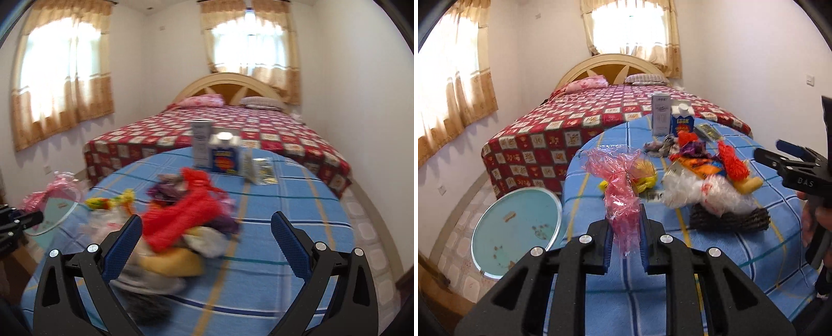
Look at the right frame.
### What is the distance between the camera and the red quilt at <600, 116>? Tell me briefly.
Somewhere near 715 millimeters.

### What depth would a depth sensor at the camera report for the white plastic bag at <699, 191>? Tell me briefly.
Its depth is about 182 millimeters.

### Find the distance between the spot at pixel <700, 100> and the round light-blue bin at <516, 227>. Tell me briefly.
My estimate is 1288 millimeters.

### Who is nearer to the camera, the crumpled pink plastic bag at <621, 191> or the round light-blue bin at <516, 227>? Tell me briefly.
The closer one is the crumpled pink plastic bag.

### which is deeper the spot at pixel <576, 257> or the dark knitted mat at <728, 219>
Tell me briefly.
The dark knitted mat at <728, 219> is further.

